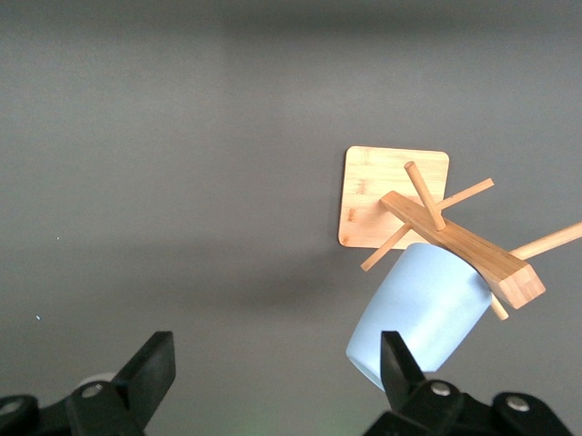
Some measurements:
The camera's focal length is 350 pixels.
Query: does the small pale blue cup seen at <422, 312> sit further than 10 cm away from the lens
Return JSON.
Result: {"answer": true}
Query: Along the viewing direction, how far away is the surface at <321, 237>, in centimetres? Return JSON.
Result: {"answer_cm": 58.3}
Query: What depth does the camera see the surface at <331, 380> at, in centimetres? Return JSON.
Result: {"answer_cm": 64.0}
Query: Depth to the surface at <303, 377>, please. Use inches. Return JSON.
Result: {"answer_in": 25.1}
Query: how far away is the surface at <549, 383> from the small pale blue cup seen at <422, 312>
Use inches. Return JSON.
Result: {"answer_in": 23.2}
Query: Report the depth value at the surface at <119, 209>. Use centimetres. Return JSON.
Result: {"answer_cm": 56.7}
